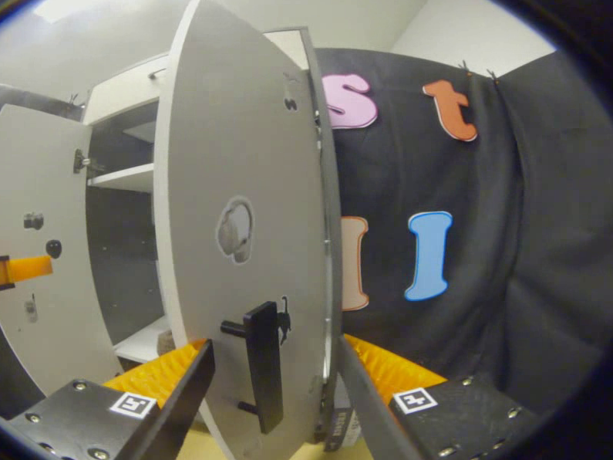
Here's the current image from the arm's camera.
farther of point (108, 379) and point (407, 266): point (407, 266)
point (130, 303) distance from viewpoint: 49.9 cm
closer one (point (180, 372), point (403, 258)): point (180, 372)
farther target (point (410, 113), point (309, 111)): point (410, 113)
